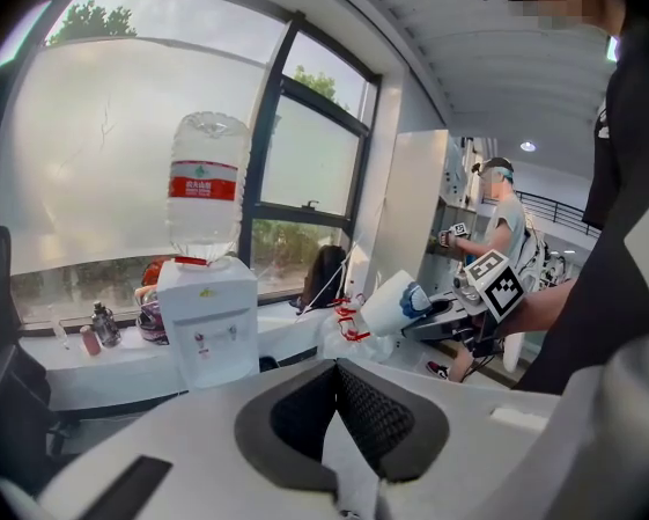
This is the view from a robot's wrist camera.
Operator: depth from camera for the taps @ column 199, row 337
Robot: Approx. 48.8 centimetres.
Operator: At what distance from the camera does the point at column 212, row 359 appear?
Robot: Approx. 53.1 centimetres.
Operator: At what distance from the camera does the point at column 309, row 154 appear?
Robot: Approx. 116.8 centimetres.
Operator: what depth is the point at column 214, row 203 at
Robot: Approx. 44.7 centimetres.
